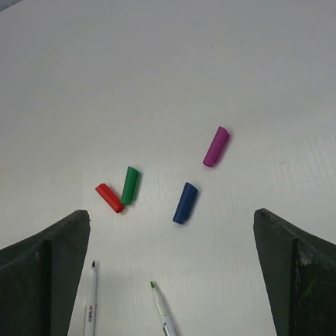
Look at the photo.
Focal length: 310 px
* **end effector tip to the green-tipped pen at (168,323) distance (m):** 0.17
